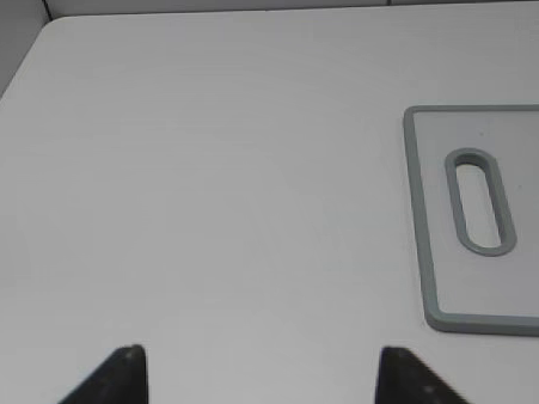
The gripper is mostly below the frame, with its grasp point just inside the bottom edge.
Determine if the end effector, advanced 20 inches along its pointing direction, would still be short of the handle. nope
